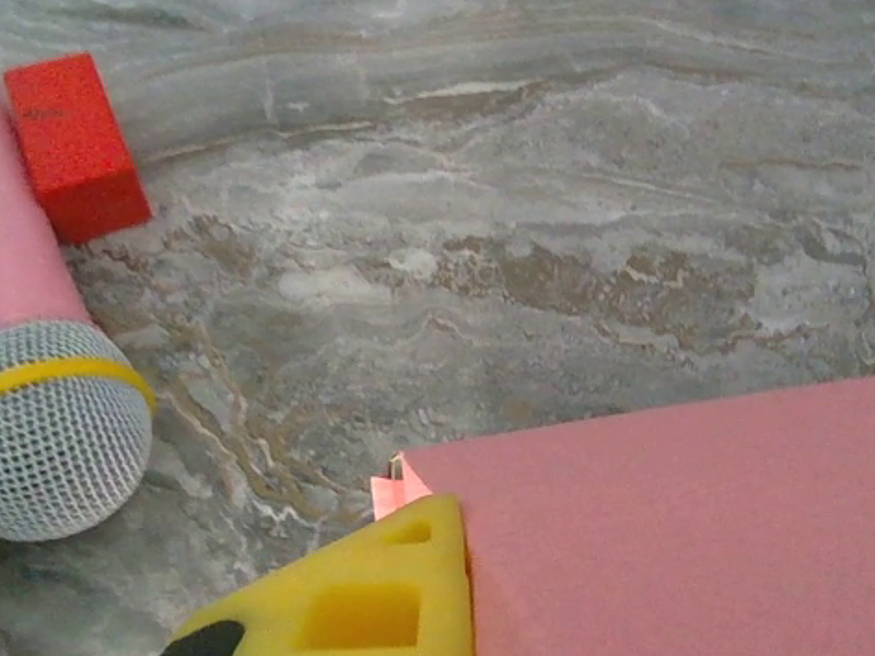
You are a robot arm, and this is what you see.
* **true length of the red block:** 6.6 centimeters
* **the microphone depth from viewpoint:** 17.3 centimeters
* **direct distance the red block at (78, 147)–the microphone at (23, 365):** 9.2 centimeters
